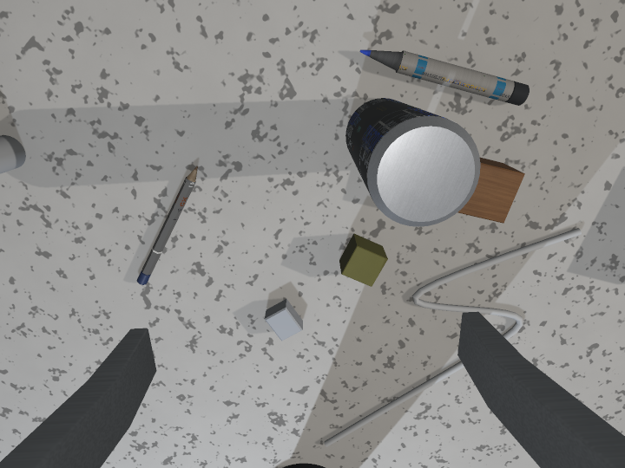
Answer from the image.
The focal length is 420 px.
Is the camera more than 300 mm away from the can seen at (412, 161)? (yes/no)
No
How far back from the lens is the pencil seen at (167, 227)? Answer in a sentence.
From the viewpoint of this photo, the pencil seen at (167, 227) is 336 mm away.
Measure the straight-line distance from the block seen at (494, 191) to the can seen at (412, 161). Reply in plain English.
Straight-line distance, the block seen at (494, 191) to the can seen at (412, 161): 134 mm.
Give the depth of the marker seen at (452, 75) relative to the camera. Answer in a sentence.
The camera depth at the marker seen at (452, 75) is 289 mm.
